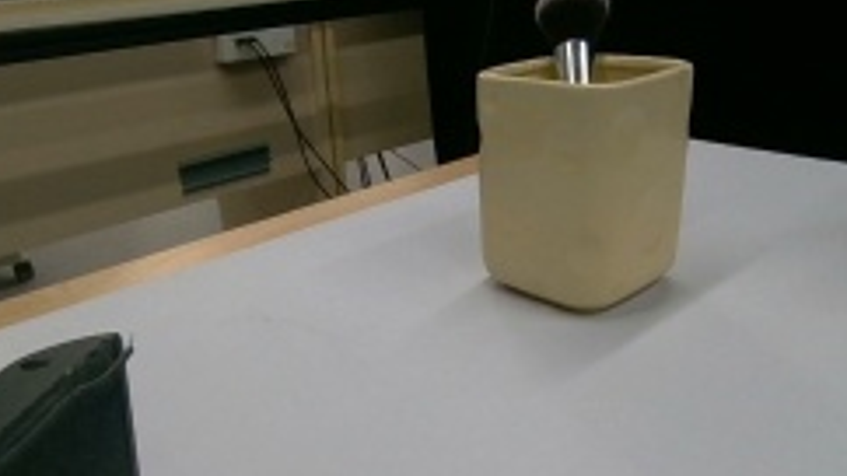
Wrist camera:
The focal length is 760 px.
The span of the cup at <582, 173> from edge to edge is 9.4cm.
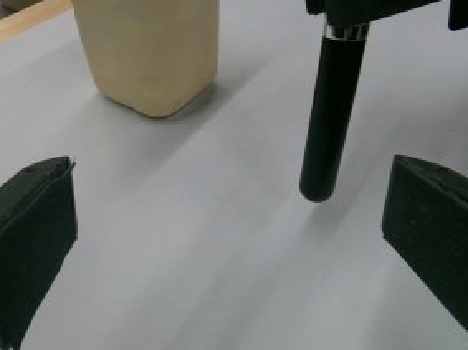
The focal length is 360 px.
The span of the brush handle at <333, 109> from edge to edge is 1.5cm.
